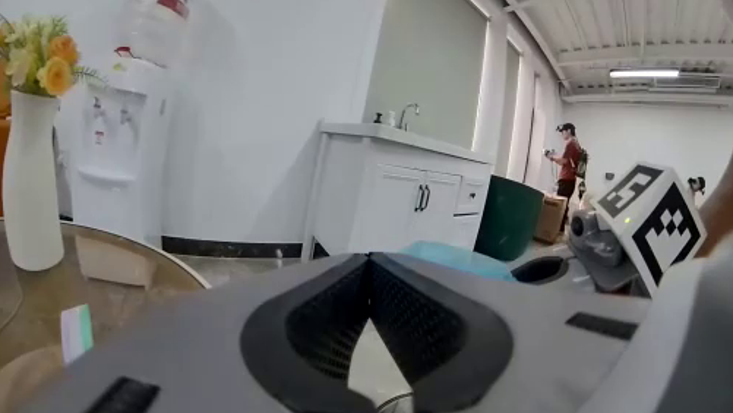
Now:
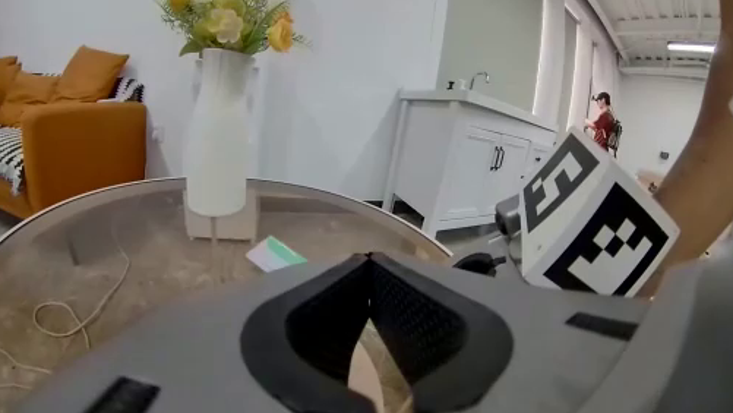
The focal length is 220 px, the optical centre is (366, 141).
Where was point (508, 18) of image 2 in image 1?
[447, 49]
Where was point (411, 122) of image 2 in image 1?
[330, 158]
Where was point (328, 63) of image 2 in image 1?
[240, 91]
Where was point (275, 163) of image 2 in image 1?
[179, 200]
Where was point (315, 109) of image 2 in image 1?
[222, 141]
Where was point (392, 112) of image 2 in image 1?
[312, 146]
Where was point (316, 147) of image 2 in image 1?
[224, 183]
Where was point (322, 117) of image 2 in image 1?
[230, 151]
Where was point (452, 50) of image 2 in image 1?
[384, 81]
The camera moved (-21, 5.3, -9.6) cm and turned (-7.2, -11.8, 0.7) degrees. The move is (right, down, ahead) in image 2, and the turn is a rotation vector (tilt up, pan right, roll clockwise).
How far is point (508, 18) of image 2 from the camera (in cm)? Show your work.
Same point in image 1: (447, 49)
Lens distortion: too large to triangulate
Estimated depth ≈ 171.5 cm
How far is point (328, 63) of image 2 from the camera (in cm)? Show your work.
Same point in image 1: (240, 91)
Lens distortion: too large to triangulate
Estimated depth ≈ 116.9 cm
